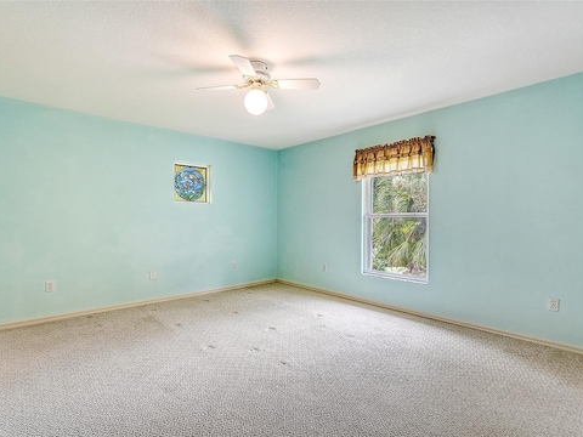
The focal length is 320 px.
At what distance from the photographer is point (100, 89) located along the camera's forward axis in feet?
9.88

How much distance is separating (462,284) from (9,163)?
492cm

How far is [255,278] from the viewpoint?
5397 millimetres

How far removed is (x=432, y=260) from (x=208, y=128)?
10.8ft

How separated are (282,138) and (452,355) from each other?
3.57 m

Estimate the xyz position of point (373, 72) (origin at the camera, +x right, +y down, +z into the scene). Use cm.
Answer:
(68, -122, 267)

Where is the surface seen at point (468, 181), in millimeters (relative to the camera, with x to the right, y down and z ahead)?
(1871, -393, 3412)

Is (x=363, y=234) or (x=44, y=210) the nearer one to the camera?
(x=44, y=210)

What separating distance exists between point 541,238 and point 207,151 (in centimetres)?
417

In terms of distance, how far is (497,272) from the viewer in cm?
319

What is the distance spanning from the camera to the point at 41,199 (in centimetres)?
343

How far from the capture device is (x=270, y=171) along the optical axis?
5.60m

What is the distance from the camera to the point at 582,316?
2.72 metres

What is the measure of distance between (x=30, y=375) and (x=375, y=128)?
168 inches

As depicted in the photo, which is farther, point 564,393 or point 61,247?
point 61,247

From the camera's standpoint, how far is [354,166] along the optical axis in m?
4.42

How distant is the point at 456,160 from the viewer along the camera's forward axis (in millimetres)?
3498

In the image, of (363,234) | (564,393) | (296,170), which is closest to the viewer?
(564,393)

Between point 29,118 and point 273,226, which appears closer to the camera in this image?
point 29,118

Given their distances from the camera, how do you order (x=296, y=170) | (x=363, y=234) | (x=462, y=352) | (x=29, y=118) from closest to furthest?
1. (x=462, y=352)
2. (x=29, y=118)
3. (x=363, y=234)
4. (x=296, y=170)

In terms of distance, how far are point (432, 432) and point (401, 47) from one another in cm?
243

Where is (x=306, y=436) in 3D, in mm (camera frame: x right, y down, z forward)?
(77, 1137, 1665)

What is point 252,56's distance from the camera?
239cm
